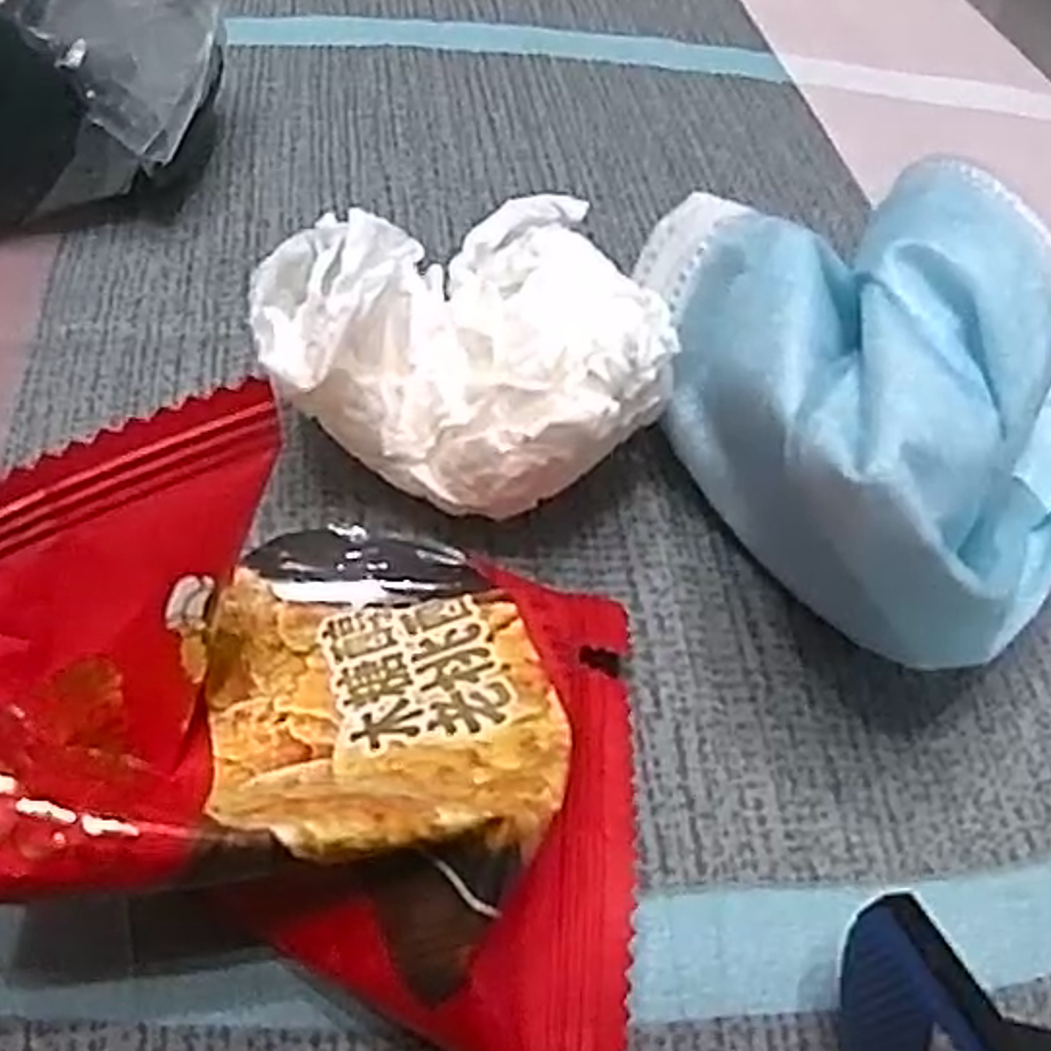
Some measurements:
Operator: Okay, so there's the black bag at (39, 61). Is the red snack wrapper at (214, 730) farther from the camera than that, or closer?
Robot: Closer.
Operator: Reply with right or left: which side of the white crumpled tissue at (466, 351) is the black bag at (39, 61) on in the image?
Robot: Left.
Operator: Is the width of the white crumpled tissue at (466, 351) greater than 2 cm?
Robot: Yes.
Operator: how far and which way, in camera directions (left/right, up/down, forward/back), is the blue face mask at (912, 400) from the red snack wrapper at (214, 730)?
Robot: 6.9 cm right, 3.2 cm up and 0.8 cm forward.
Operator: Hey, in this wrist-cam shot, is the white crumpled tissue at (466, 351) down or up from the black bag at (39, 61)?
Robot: Down.
